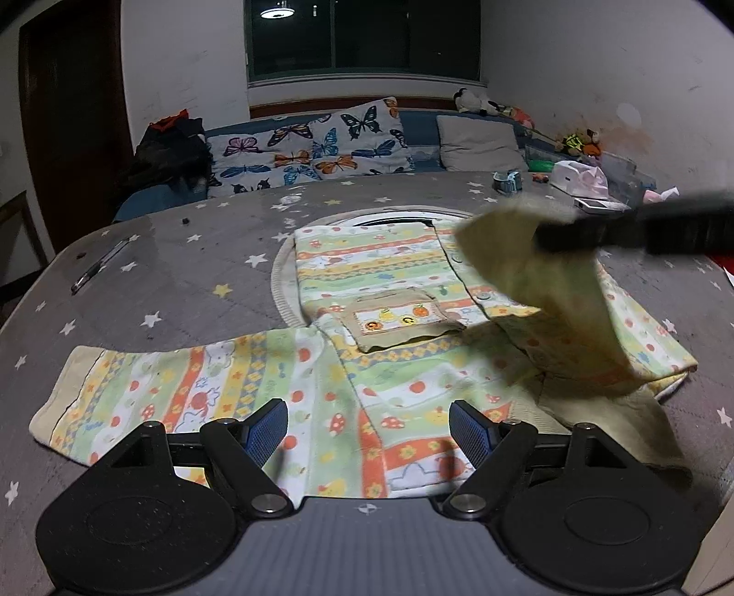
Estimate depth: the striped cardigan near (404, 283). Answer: 0.309 m
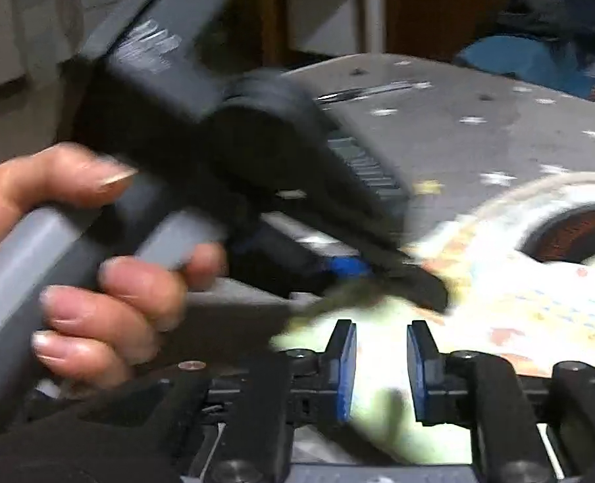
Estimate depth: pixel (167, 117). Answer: 0.151 m
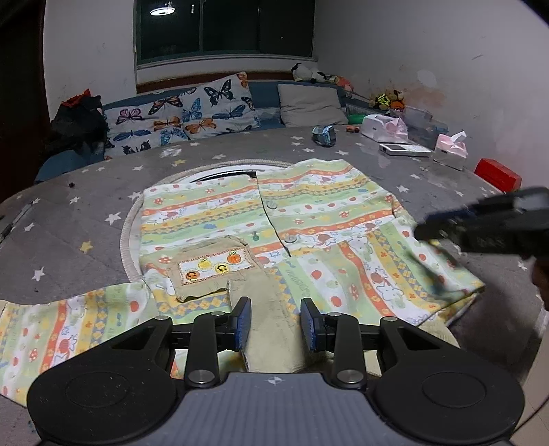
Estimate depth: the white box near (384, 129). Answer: 0.576 m
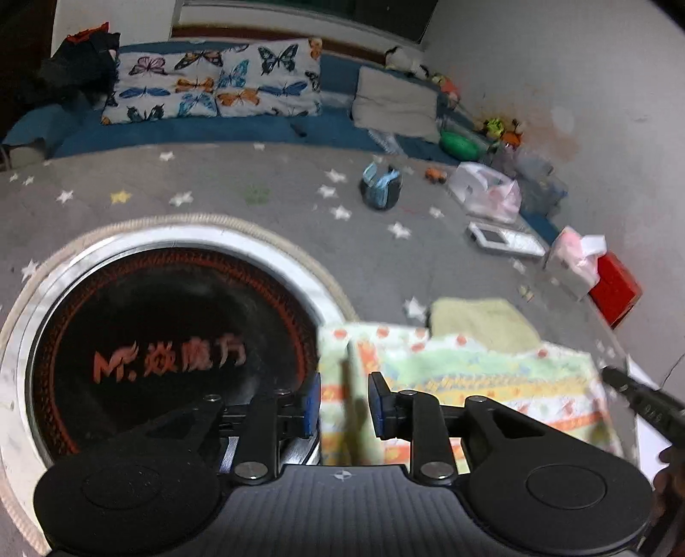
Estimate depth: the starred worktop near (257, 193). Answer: 0.335 m
